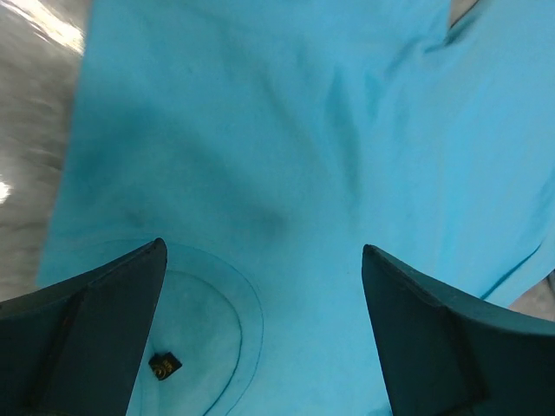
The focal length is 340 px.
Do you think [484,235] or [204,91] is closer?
[204,91]

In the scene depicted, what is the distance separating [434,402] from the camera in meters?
0.081

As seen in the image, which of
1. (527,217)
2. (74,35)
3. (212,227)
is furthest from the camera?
(527,217)

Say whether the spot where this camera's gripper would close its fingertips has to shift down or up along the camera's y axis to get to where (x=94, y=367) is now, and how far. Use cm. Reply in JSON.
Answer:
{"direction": "down", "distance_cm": 2.6}

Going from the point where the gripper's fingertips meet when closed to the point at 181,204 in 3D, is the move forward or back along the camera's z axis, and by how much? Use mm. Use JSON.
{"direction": "forward", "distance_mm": 41}

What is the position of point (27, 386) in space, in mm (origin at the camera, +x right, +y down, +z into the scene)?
(-51, 36, 69)

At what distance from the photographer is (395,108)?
250mm

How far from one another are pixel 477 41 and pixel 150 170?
0.275 meters

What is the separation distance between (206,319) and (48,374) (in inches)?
5.93

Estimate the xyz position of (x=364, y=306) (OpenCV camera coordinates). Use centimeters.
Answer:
(7.8, 8.5, 30.0)

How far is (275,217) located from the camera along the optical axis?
0.737 feet

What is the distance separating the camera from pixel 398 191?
0.911 ft

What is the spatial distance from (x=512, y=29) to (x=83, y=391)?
0.385 metres

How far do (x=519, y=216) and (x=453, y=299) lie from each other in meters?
0.398

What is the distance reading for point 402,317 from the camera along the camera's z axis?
0.100 metres

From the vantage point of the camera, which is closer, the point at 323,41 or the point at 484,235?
the point at 323,41

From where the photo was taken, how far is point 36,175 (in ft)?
0.501

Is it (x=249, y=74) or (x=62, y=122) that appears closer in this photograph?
(x=62, y=122)

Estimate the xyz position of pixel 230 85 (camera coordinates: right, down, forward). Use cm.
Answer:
(-2.5, -6.8, 18.5)

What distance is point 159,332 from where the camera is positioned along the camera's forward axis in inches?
8.10

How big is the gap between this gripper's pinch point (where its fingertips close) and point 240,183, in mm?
67

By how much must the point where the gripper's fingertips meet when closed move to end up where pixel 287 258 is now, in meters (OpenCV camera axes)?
(0.014, 0.017, 0.091)

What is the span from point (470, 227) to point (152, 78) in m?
0.333

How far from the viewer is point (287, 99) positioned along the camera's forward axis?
0.670 feet

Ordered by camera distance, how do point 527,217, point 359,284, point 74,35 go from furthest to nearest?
point 527,217
point 359,284
point 74,35

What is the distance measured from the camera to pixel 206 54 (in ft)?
0.570

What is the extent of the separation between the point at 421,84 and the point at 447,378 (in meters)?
0.237
